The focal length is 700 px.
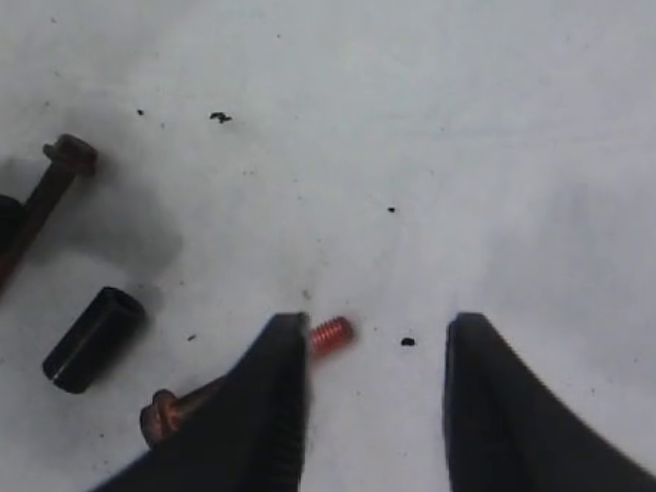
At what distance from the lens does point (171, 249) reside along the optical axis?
0.27 m

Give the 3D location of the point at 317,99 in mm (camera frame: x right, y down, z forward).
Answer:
(-4, -55, 261)

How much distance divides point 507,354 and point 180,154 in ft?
0.65

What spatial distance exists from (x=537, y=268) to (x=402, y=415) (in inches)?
2.56

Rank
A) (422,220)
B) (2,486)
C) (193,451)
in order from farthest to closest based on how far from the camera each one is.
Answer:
(2,486), (422,220), (193,451)

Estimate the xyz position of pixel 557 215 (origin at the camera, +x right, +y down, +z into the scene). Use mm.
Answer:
(76, -10, 229)

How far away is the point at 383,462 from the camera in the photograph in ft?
0.77

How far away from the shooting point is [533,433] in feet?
0.27

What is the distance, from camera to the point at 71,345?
256mm

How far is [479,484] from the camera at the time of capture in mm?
93

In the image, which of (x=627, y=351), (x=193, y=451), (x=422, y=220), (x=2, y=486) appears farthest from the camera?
(x=2, y=486)

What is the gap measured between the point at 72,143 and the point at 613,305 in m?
0.21

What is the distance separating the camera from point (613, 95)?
9.02 inches

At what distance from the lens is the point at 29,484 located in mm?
269

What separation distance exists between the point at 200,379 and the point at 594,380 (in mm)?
133

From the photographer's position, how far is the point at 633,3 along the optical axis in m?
0.23

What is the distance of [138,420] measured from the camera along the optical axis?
26.1 centimetres

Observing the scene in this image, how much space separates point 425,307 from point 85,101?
162 millimetres

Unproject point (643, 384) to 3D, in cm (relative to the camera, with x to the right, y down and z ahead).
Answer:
(9.6, 4.2, 21.4)

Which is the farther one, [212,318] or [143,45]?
[143,45]

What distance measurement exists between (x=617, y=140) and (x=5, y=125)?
24.1 cm

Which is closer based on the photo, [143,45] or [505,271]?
[505,271]

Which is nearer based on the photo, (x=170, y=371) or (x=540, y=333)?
(x=540, y=333)
